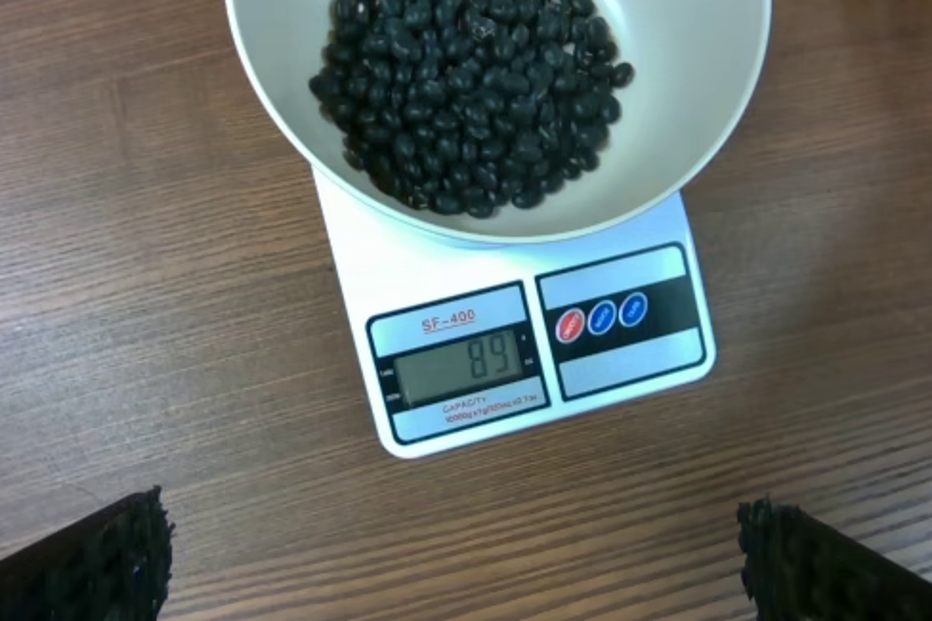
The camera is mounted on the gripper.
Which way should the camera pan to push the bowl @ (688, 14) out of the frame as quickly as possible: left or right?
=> left
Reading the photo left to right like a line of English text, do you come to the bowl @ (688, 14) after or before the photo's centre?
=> after
